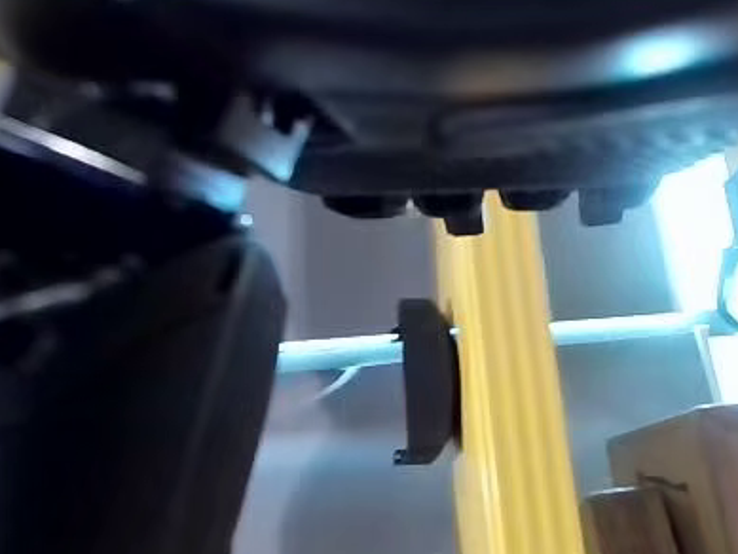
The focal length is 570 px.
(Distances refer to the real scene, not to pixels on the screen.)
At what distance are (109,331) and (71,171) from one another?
0.73 inches

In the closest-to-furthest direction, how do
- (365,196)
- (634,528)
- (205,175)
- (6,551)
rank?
(6,551) < (205,175) < (365,196) < (634,528)

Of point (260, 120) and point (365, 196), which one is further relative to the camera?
point (365, 196)

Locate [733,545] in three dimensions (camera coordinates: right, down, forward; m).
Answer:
(0.321, 0.237, 0.459)

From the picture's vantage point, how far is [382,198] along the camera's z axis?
0.094 metres

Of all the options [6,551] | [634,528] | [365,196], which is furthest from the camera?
[634,528]

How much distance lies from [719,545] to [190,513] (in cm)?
56.3

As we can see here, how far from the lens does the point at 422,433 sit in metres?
0.418

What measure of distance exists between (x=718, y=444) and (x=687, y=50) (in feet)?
1.813

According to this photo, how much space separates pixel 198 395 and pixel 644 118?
56mm

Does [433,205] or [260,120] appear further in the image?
[433,205]

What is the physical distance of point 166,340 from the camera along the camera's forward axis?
5.9cm

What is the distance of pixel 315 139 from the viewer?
0.226ft

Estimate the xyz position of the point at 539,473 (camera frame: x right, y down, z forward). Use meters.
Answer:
(0.094, 0.108, 0.300)

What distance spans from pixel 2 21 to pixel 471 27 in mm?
40

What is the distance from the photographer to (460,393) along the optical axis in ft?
1.363

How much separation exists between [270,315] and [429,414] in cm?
35.9

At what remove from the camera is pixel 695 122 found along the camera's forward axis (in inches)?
2.28

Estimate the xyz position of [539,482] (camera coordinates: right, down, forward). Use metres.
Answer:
(0.094, 0.113, 0.298)

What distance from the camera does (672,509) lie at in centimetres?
54.3

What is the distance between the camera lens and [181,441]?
0.204ft

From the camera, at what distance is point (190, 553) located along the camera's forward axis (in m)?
0.066

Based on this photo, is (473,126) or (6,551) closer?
(6,551)
